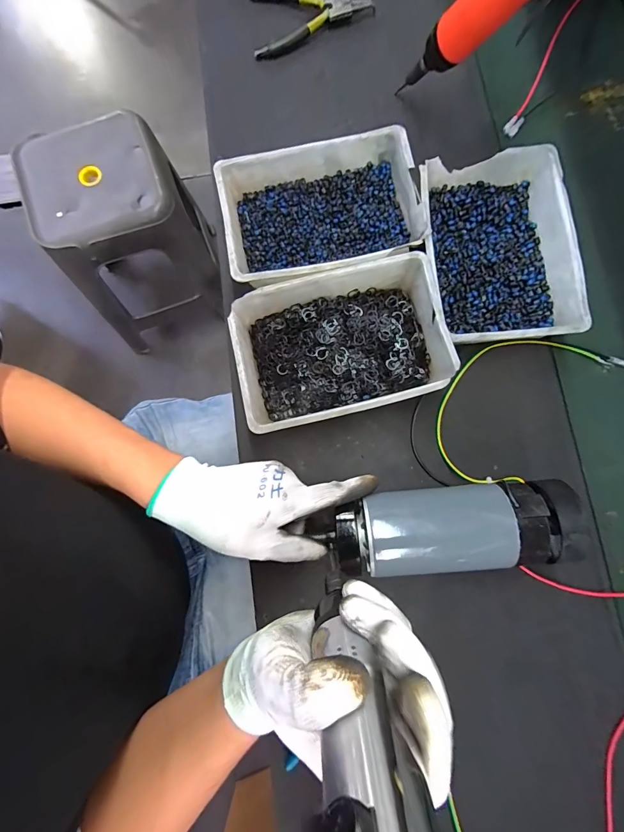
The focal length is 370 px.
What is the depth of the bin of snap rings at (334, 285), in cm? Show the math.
Edge pixels: (235, 364), (443, 314)
Actual span ≈ 21.9 cm
Span in the image = √((443 − 235)² + (364 − 314)²) = 214 px
Depth = focal length × actual span / span in the image = 370 × 21.9 / 214 = 37.9 cm
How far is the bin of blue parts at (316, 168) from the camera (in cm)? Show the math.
Edge pixels: (224, 228), (416, 189)
Actual span ≈ 21.3 cm
Span in the image = √((416 − 224)² + (228 − 189)²) = 196 px
Depth = focal length × actual span / span in the image = 370 × 21.3 / 196 = 40.2 cm
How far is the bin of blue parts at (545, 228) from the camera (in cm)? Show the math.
Edge pixels: (509, 148), (535, 337)
Actual span ≈ 20.4 cm
Span in the image = √((535 − 509)² + (337 − 148)²) = 191 px
Depth = focal length × actual span / span in the image = 370 × 20.4 / 191 = 39.5 cm
